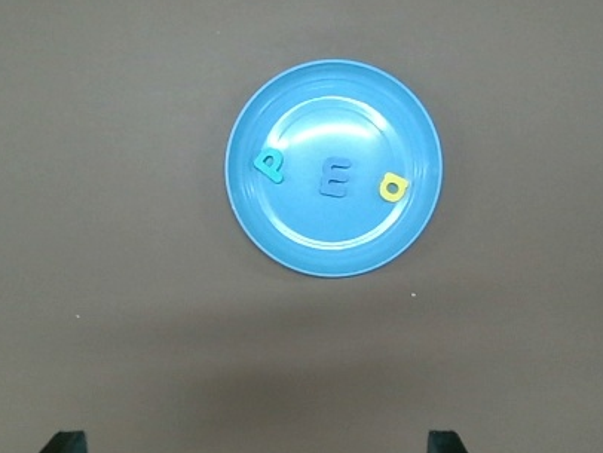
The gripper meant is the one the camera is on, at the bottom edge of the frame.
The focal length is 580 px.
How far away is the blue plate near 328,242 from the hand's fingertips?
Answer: 0.388 m.
